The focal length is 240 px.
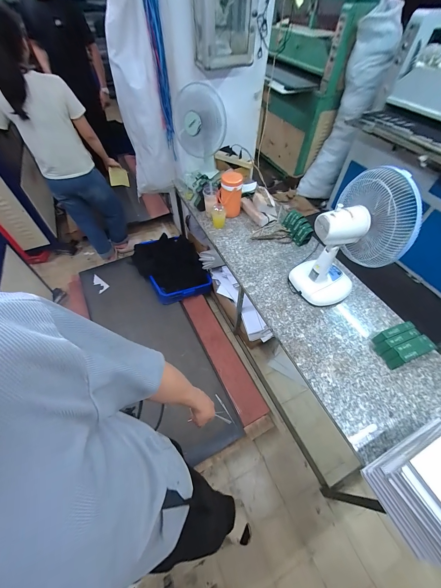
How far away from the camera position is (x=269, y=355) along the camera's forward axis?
65.74 inches

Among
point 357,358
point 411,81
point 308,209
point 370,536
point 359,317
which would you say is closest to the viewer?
point 357,358

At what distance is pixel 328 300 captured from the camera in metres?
1.083

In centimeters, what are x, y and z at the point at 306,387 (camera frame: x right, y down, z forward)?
(55.5, 60.2, 152.9)

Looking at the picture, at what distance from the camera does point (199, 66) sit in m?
1.326

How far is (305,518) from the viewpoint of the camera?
120.6cm

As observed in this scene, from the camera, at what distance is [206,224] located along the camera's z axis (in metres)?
1.478

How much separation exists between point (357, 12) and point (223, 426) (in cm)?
307.9

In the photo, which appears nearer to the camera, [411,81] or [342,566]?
[342,566]

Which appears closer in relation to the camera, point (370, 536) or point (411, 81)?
point (370, 536)

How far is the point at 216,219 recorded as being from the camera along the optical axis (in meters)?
1.420

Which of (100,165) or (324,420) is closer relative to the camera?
(324,420)

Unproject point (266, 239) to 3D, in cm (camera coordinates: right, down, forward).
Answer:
(26.6, -31.2, 136.6)

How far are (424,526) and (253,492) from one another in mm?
938

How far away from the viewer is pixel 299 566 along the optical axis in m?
1.136

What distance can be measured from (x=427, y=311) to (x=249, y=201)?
1785mm

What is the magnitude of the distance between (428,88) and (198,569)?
10.103ft

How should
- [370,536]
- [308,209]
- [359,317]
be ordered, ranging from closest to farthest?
[359,317], [370,536], [308,209]

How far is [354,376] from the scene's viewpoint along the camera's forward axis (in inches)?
35.44

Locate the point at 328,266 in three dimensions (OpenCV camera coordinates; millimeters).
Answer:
(493, -128, 1089)

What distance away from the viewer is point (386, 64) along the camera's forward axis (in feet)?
6.054

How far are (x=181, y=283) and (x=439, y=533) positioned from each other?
161.7 cm

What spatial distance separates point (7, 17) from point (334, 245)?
1821mm
